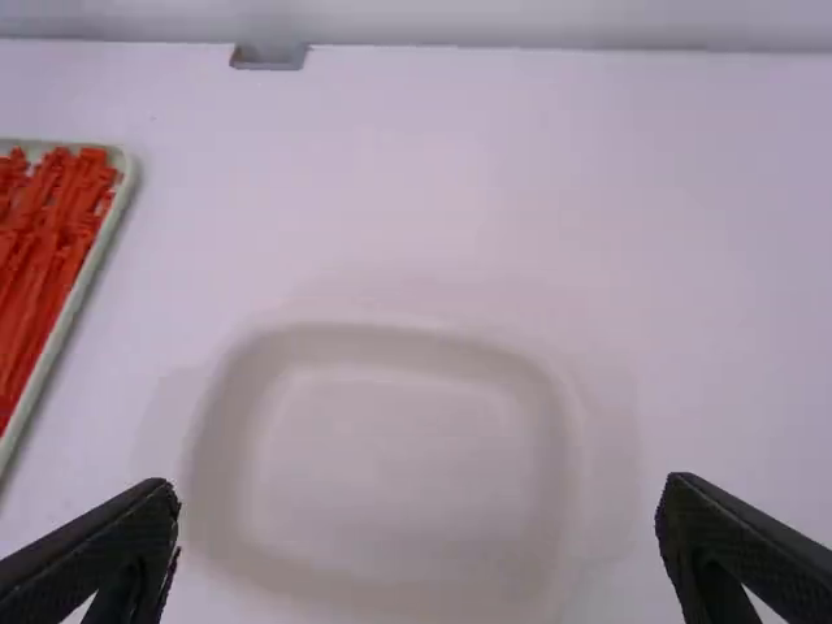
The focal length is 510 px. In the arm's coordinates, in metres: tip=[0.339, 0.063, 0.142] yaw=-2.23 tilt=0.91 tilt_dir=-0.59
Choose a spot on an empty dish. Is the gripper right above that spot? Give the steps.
Empty dish: pixel (391, 443)
Going straight down, the gripper lands at: (452, 541)
Gap right in the picture ≈ -0.030 m
Gap up in the picture ≈ 0.049 m
Picture right, in the arm's axes = (cos(yaw), sin(yaw)) = (cos(-2.23), sin(-2.23)) = (-0.612, -0.790)
Picture up, in the arm's axes = (-sin(yaw), cos(yaw)) = (0.790, -0.612)
Move = gap right × picture right + gap up × picture up = -0.030 × (-0.612, -0.790) + 0.049 × (0.790, -0.612) = (0.057, -0.006) m
Goal = tip + move = (0.339, 0.063) + (0.057, -0.006) = (0.396, 0.057) m
Distance to move = √(0.057² + (-0.006)²) = 0.057 m
Lined up (within 0.02 m)? 0.057 ≥ 0.02, so no
